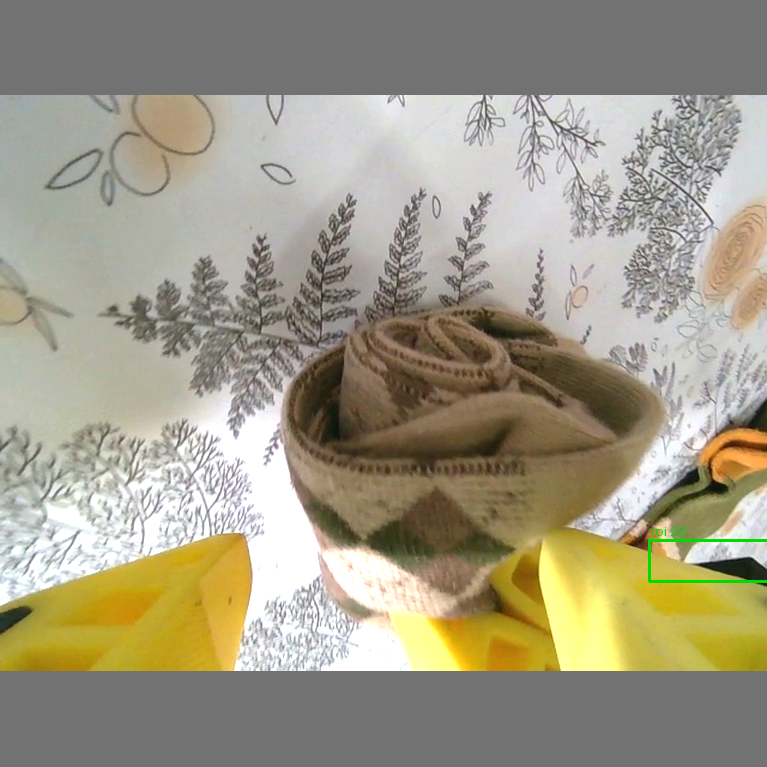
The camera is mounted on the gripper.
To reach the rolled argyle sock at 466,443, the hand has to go right.
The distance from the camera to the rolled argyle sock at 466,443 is 9 centimetres.
